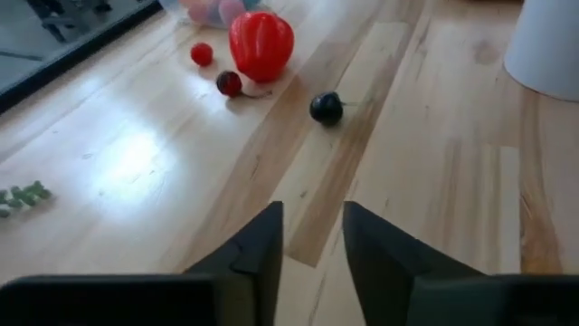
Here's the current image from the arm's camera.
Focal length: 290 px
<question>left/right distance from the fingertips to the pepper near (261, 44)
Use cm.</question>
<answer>left 3.7 centimetres</answer>
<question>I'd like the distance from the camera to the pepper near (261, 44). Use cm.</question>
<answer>24.9 centimetres</answer>
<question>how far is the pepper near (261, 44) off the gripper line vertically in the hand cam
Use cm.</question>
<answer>up 6.7 centimetres</answer>
